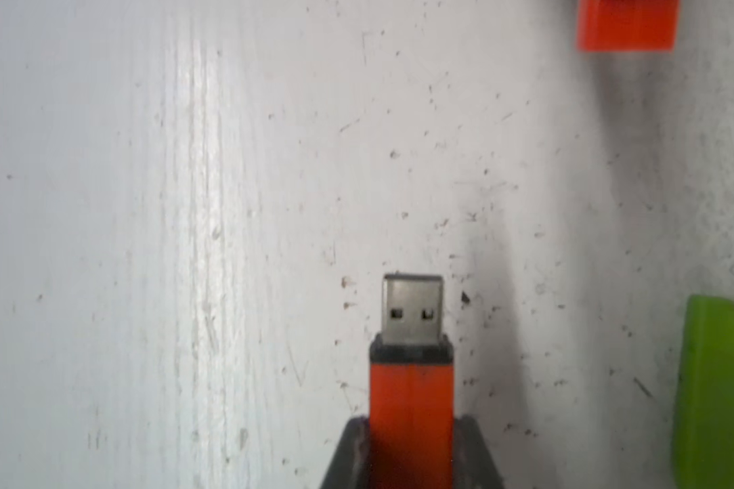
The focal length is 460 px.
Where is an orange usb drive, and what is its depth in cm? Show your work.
Position in the image: (412, 356)
Edges: (370, 412), (453, 413)
Span in pixels = √((453 - 370)² + (413 - 412)²) = 83 px
Actual span ≈ 1.7 cm
Distance from the camera = focal length × actual span / span in pixels = 460 × 1.7 / 83 = 9.4 cm
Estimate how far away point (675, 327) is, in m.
0.153
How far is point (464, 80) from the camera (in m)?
0.161
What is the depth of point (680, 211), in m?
0.158
